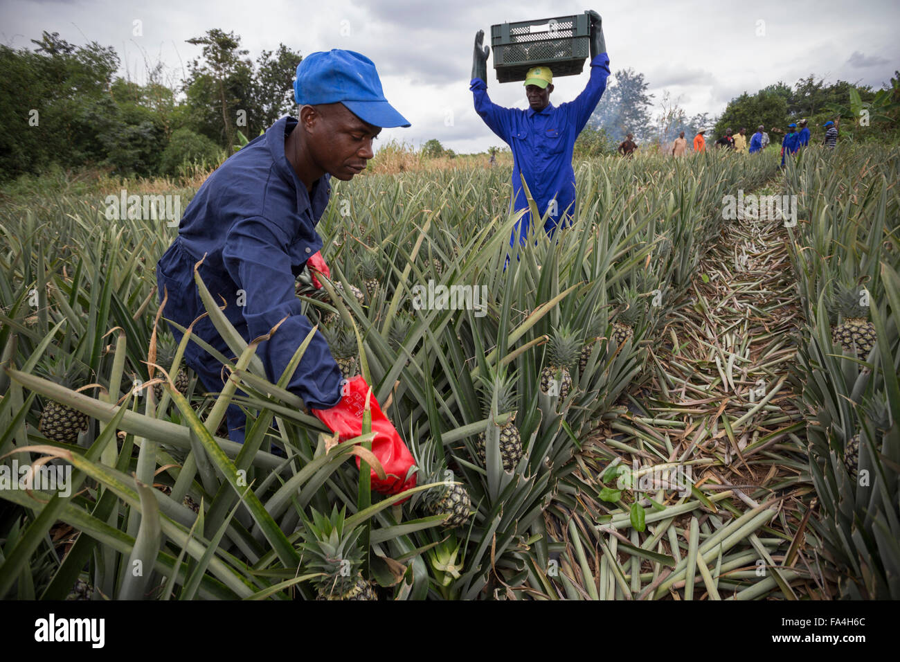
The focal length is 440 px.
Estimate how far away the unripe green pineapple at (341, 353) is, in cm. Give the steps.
Edge pixels: (337, 329), (354, 376)
Actual size ~ 13.4 cm
Size in pixels = sqrt((354 - 337)**2 + (376 - 329)**2) = 50 px
Depth = focal length * actual size / size in pixels = 440 * 13.4 / 50 = 117.9 cm
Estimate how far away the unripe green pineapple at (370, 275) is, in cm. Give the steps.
Edge pixels: (367, 251), (370, 300)
Actual size ~ 19.5 cm
Size in pixels = sqrt((370 - 367)**2 + (300 - 251)**2) = 49 px
Depth = focal length * actual size / size in pixels = 440 * 19.5 / 49 = 175.1 cm
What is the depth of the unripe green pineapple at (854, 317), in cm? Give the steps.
Edge pixels: (862, 286), (857, 357)
Actual size ~ 22.6 cm
Size in pixels = sqrt((862 - 857)**2 + (357 - 286)**2) = 71 px
Depth = focal length * actual size / size in pixels = 440 * 22.6 / 71 = 140.1 cm
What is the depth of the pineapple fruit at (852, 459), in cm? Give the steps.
Edge pixels: (855, 434), (852, 478)
Actual size ~ 10.9 cm
Size in pixels = sqrt((855 - 852)**2 + (478 - 434)**2) = 44 px
Depth = focal length * actual size / size in pixels = 440 * 10.9 / 44 = 109.0 cm
